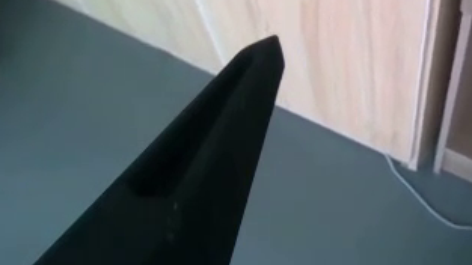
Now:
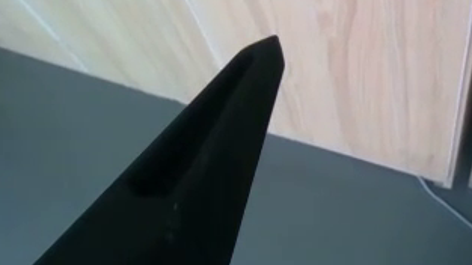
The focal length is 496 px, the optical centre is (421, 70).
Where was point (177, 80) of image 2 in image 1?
[167, 30]
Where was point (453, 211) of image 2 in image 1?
[416, 195]
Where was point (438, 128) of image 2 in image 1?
[401, 104]
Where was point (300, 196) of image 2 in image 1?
[270, 158]
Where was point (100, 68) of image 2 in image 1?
[99, 11]
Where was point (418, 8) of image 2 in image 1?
out of view
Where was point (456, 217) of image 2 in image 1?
[416, 199]
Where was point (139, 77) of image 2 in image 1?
[134, 23]
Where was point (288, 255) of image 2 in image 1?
[249, 211]
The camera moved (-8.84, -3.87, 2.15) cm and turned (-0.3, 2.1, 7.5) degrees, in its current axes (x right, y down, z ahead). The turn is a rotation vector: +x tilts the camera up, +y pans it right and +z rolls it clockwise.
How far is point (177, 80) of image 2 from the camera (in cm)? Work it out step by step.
Match in image 1: (167, 30)
Lens distortion: small
Without the rotation = (167, 30) rotated by (0.3, -2.1, -7.5) degrees = (140, 62)
Parallax in x = 140 - 177 = -37 px
Pixels from centre = 140 - 421 = -281 px
Depth = (focal length * move right - pixels from centre * move ahead) / parallax = (496 * (-8.84) - (-281) * 2.15) / (-37) = (-4384.64 - (-604.15)) / (-37) = -3780.49 / (-37) = 102.2 cm
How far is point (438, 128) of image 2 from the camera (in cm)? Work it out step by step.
Match in image 1: (401, 104)
Lens distortion: small
Without the rotation = (401, 104) rotated by (0.3, -2.1, -7.5) degrees = (387, 105)
Parallax in x = 387 - 438 = -51 px
Pixels from centre = 387 - 421 = -34 px
Depth = (focal length * move right - pixels from centre * move ahead) / parallax = (496 * (-8.84) - (-34) * 2.15) / (-51) = (-4384.64 - (-73.1)) / (-51) = -4311.54 / (-51) = 84.5 cm
